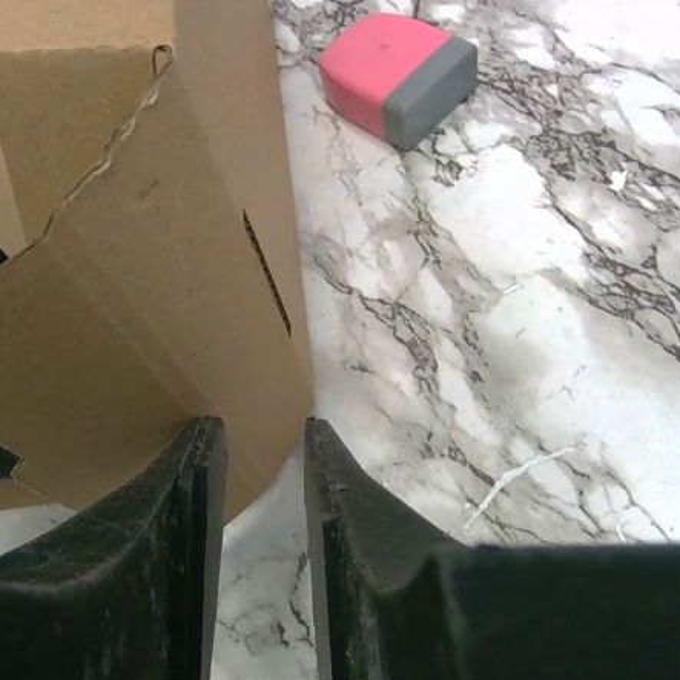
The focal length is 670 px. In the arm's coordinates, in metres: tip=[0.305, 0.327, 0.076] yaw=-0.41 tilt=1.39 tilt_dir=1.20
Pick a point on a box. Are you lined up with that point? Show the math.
Box: at (131, 332)
Going straight down, the gripper lands at: (308, 508)
Gap right in the image ≈ -0.014 m
Gap up in the image ≈ 0.003 m
Image right, in the arm's axes = (cos(yaw), sin(yaw)) = (cos(-0.41), sin(-0.41)) = (0.917, -0.399)
Image up, in the arm's axes = (-sin(yaw), cos(yaw)) = (0.399, 0.917)
Move = gap right · image right + gap up · image up = -0.014 · (0.917, -0.399) + 0.003 · (0.399, 0.917) = (-0.012, 0.008) m
Target = tip + move = (0.305, 0.327) + (-0.012, 0.008) = (0.293, 0.335) m
Length of the move = √((-0.012)² + 0.008²) = 0.014 m
Lined up (within 0.02 m)? 0.014 < 0.02, so yes
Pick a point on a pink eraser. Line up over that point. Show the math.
Pink eraser: at (398, 66)
Going straight down, the gripper lands at: (308, 508)
Gap right in the image ≈ 0.041 m
Gap up in the image ≈ 0.155 m
Image right, in the arm's axes = (cos(yaw), sin(yaw)) = (cos(-0.41), sin(-0.41)) = (0.917, -0.399)
Image up, in the arm's axes = (-sin(yaw), cos(yaw)) = (0.399, 0.917)
Move = gap right · image right + gap up · image up = 0.041 · (0.917, -0.399) + 0.155 · (0.399, 0.917) = (0.099, 0.126) m
Target = tip + move = (0.305, 0.327) + (0.099, 0.126) = (0.404, 0.453) m
Length of the move = √(0.099² + 0.126²) = 0.160 m
Already lined up (within 0.02 m)? 0.160 ≥ 0.02, so no
